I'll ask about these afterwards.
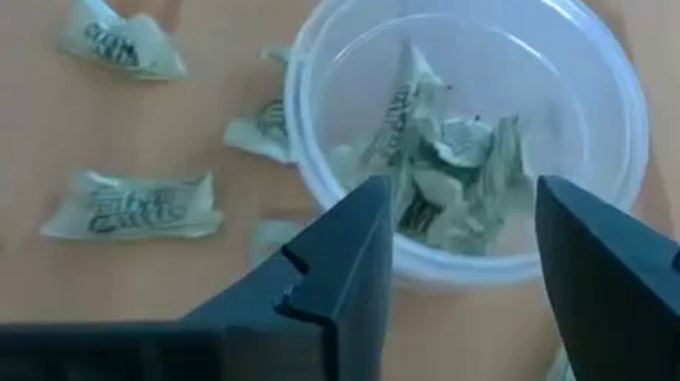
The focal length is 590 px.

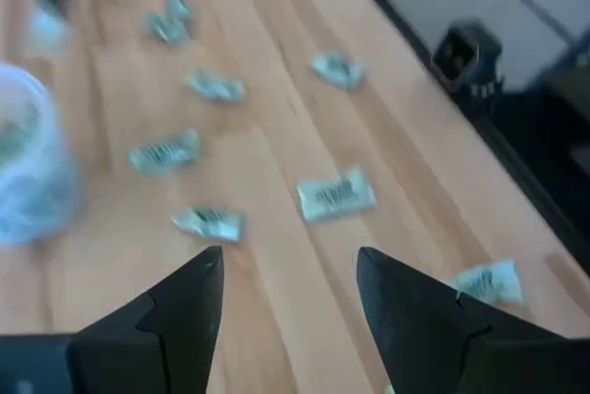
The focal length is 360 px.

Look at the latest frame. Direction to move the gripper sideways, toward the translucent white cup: left.
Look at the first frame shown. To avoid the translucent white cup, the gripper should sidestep left.
